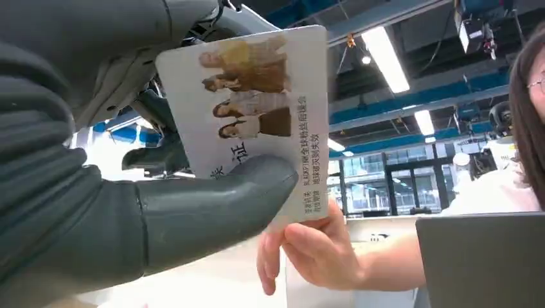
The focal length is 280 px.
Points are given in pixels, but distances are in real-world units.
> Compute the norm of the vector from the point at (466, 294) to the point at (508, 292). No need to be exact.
1 inch
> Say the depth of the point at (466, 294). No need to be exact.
7 inches
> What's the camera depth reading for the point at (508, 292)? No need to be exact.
7 inches
